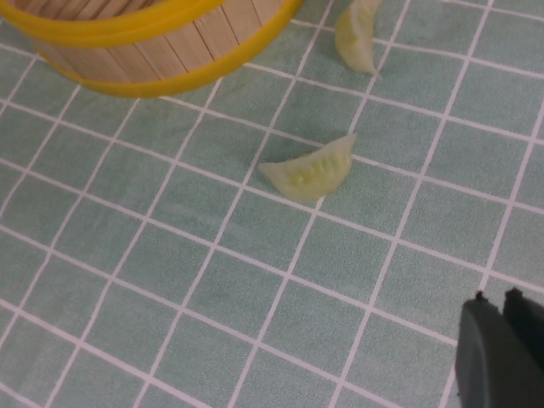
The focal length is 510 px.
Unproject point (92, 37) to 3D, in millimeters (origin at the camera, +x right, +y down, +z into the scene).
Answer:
(-100, -93, 296)

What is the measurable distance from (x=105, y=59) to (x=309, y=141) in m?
0.132

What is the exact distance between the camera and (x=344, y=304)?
10.75 inches

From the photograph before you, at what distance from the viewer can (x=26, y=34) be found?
1.032 ft

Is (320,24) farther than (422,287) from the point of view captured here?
Yes

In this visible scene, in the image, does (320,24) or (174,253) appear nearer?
(174,253)

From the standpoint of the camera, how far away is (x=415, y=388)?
0.250 m

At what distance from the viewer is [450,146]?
29.1 centimetres

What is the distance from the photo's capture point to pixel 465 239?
0.271m

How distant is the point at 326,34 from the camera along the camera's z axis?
34.0 cm

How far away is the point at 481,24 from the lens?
31.5cm

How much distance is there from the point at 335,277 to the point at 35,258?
188 millimetres

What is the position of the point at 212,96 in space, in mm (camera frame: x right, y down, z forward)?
(-39, -71, 342)

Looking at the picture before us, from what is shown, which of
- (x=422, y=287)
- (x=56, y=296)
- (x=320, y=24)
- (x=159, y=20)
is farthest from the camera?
(x=320, y=24)

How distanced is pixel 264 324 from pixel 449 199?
123mm

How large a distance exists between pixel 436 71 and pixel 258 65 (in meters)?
0.114

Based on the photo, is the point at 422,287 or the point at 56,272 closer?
the point at 422,287

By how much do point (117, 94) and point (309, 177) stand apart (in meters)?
0.157

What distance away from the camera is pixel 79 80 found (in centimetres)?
35.8

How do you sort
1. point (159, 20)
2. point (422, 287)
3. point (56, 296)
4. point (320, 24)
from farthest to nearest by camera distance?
1. point (320, 24)
2. point (56, 296)
3. point (159, 20)
4. point (422, 287)

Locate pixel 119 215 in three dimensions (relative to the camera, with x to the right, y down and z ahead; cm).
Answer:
(-9.5, 0.7, 32.5)

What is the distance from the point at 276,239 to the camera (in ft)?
0.969
